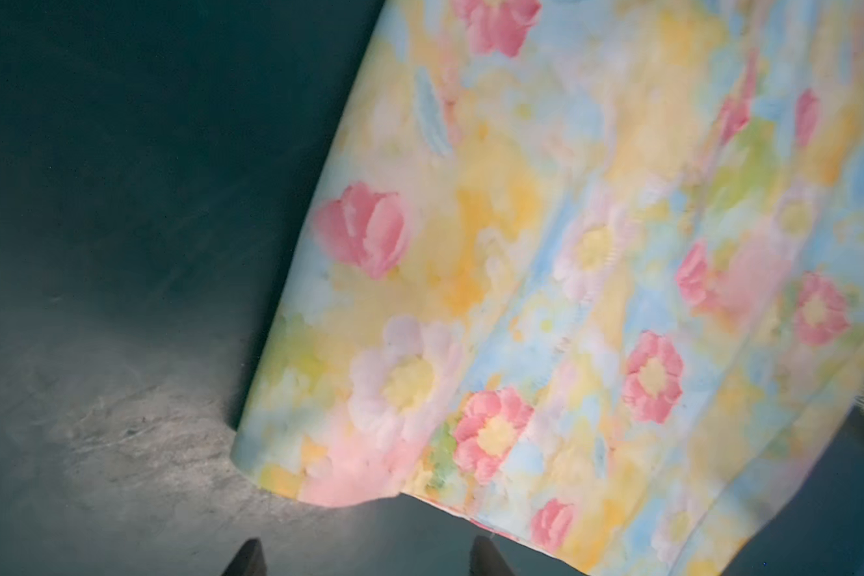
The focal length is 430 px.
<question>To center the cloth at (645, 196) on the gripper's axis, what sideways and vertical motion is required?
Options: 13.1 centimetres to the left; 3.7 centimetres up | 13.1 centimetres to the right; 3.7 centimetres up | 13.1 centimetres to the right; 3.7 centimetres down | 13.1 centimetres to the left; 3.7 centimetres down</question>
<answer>13.1 centimetres to the right; 3.7 centimetres up</answer>
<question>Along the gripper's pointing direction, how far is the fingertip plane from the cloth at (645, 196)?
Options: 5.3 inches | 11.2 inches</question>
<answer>5.3 inches</answer>
